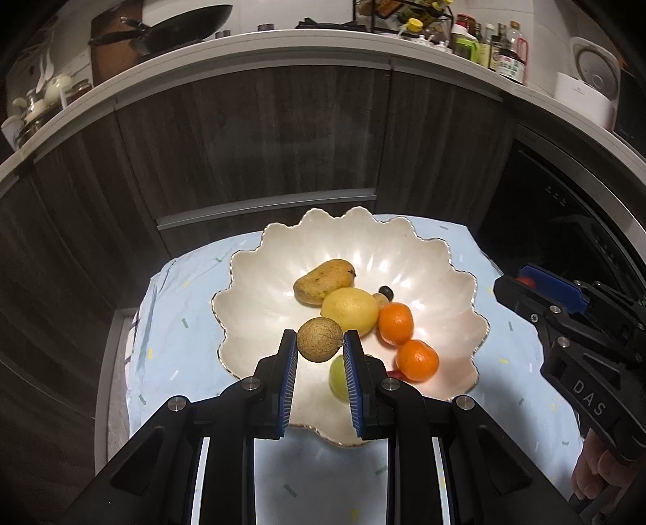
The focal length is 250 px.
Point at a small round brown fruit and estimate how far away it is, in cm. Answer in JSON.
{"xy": [319, 339], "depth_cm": 11.0}
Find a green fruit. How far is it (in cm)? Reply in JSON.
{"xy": [338, 375], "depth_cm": 20.7}
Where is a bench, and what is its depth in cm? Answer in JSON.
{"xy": [186, 323], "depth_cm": 27.9}
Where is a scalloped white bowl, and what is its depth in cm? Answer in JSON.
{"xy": [431, 276], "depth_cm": 29.4}
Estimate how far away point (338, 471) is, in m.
0.18
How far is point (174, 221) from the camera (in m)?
0.54
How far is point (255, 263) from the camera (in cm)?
28.5
